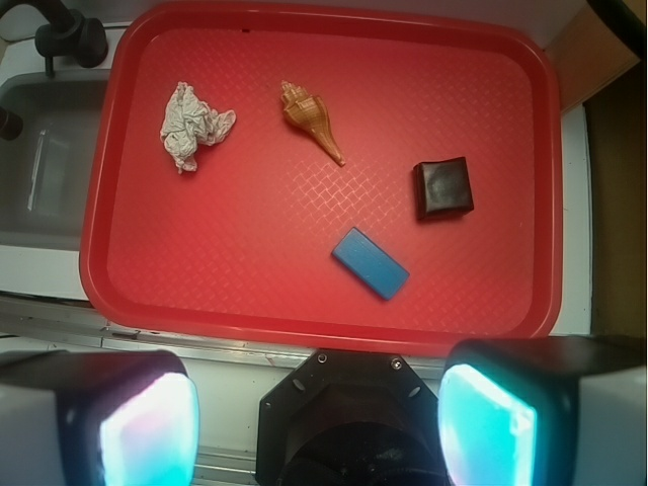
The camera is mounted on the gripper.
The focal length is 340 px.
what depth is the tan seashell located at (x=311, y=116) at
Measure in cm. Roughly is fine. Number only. 29
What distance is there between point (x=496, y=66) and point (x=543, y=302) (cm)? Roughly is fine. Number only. 23
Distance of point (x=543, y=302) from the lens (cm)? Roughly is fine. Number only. 28
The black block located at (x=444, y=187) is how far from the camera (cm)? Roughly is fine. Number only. 28
